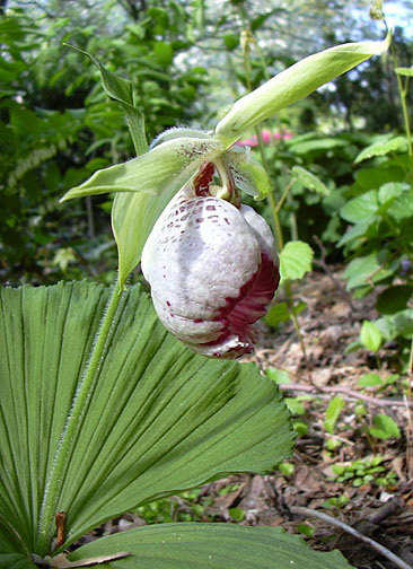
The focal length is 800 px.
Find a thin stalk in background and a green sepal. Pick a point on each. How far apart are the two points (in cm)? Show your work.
Thin stalk in background: at (272, 195), depth ≈ 40.4 cm
Green sepal: at (151, 169), depth ≈ 20.8 cm
Gap across the image ≈ 5.0 cm
Depth gap = 40.4 - 20.8 = 19.6 cm
Straight-line distance = √(gap across the image² + depth gap²) = √(5.0² + 19.6²) = 20.2 cm
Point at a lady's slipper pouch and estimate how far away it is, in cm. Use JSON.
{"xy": [210, 269], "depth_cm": 19.4}
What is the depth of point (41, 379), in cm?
26.1
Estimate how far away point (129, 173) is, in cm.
20.0
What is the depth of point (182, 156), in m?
0.215
